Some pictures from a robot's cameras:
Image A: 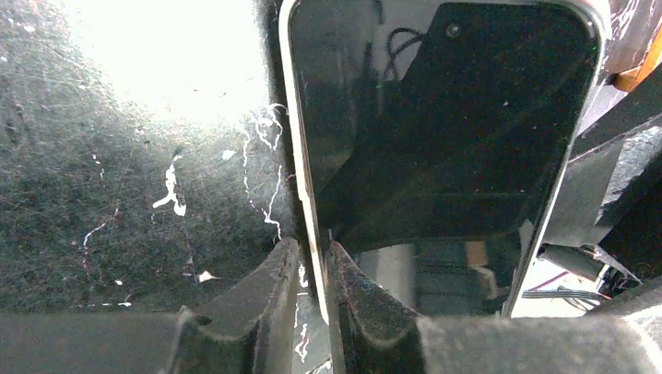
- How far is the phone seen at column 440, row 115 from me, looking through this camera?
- 11.9 centimeters
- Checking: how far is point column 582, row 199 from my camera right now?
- 14.5 centimeters
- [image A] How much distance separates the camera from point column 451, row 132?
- 12.2 centimeters
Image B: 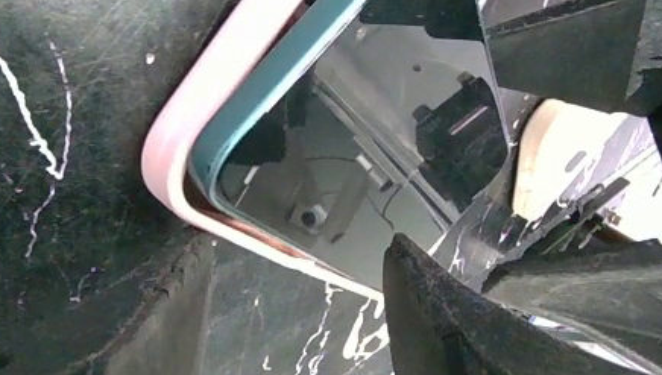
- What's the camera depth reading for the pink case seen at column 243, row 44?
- 12.1 centimeters
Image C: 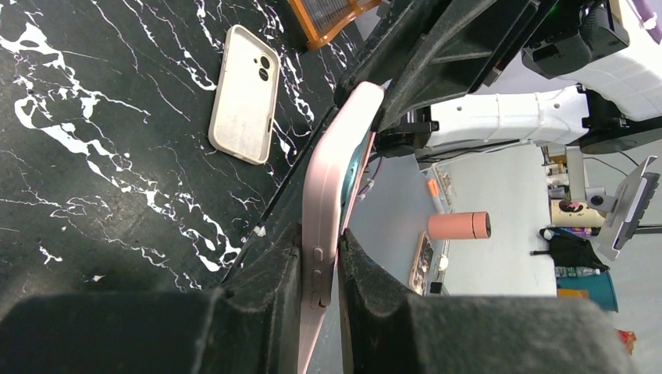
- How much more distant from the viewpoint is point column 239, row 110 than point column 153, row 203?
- 8.7 centimeters
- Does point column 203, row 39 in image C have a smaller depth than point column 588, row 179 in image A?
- no
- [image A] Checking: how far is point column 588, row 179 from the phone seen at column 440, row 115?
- 6.2 centimeters
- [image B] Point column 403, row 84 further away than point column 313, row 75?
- yes
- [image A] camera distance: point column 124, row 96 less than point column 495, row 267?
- yes
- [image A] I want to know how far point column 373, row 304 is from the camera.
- 8.5 centimeters
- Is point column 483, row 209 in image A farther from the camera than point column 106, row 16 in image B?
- yes
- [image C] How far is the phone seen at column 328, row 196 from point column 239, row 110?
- 30.7 centimeters
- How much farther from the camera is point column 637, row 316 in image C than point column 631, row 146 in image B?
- 147.3 centimeters
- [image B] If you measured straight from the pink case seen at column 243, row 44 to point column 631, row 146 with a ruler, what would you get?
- 47.0 centimeters
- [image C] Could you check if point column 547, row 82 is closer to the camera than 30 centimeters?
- no
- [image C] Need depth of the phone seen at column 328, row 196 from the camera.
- 9.8 centimeters
